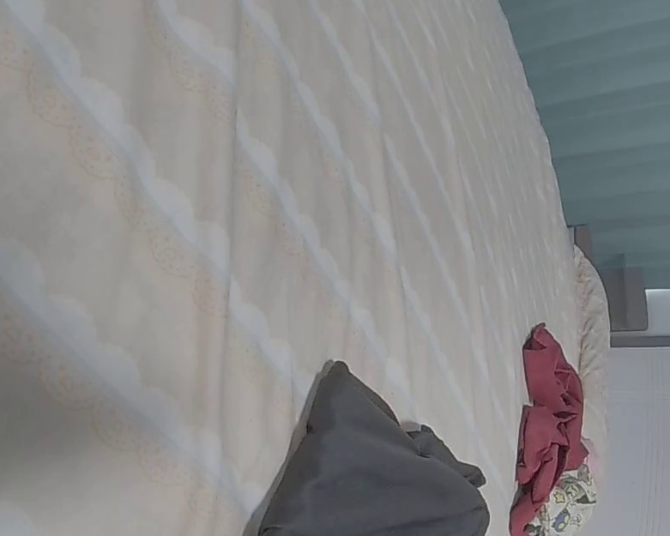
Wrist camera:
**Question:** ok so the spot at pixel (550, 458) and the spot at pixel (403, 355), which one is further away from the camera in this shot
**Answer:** spot at pixel (550, 458)

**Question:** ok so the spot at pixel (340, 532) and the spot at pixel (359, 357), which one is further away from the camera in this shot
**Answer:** spot at pixel (359, 357)

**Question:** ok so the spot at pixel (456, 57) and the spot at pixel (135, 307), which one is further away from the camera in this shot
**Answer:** spot at pixel (456, 57)

